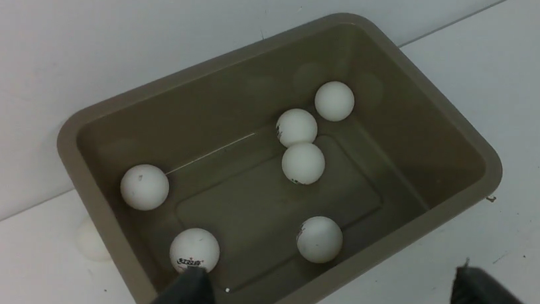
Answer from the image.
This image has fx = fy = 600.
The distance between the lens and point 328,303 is 19.8 inches.
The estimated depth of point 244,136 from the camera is 23.4 inches.
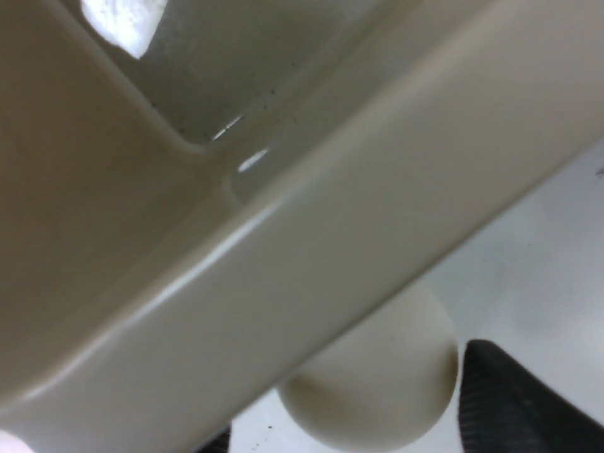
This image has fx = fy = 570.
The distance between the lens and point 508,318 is 5.4 inches.
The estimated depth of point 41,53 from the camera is 5.3 inches.
